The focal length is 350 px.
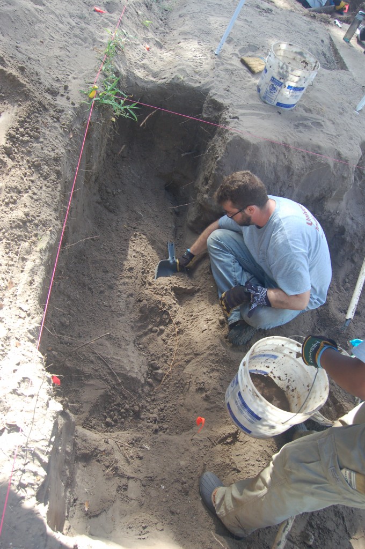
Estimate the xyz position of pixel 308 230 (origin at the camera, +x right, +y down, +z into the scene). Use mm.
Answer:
(825, -290, 2303)

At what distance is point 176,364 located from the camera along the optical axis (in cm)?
247

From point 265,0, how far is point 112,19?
306 cm

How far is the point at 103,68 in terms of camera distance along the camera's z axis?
2715 millimetres

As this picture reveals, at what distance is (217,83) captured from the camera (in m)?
3.21

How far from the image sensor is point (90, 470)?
5.90ft

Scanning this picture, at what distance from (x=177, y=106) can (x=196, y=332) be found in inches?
80.4

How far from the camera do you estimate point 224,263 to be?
107 inches

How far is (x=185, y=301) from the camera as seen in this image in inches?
112

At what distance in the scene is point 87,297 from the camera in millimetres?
2455

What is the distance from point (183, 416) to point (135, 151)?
2361 mm

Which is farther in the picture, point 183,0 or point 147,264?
point 183,0

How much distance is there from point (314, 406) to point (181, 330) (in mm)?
1061

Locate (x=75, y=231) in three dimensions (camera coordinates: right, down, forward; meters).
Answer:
(-0.77, -0.31, 2.52)

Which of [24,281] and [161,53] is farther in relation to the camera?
[161,53]

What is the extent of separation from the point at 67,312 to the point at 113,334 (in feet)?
1.14

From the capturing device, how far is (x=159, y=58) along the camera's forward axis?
3.33 meters

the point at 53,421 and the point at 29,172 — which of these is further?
the point at 29,172

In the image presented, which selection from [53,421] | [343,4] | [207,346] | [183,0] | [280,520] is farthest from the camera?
[343,4]

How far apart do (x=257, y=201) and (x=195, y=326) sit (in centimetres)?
102

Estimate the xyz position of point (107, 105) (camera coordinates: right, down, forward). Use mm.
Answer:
(-564, -1273, 2648)

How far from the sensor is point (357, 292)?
9.42 ft

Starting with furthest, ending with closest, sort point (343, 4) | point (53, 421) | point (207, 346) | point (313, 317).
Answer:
1. point (343, 4)
2. point (313, 317)
3. point (207, 346)
4. point (53, 421)
